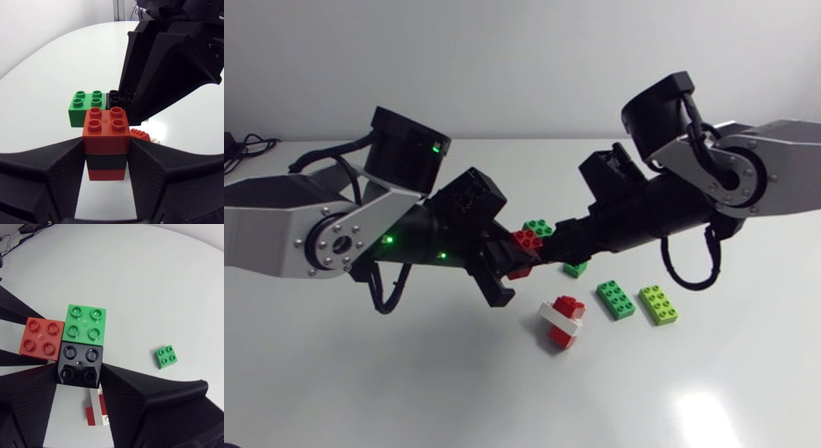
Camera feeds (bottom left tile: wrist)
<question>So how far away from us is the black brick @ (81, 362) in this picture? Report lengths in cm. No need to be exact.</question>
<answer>~10 cm</answer>
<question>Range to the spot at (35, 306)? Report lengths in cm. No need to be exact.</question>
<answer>~35 cm</answer>
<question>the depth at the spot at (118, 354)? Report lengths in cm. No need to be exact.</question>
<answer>~27 cm</answer>
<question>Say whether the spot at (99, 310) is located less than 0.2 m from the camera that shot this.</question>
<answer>Yep</answer>
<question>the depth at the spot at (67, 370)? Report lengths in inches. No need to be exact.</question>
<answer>~4 in</answer>
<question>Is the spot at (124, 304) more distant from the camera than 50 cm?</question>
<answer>Nope</answer>
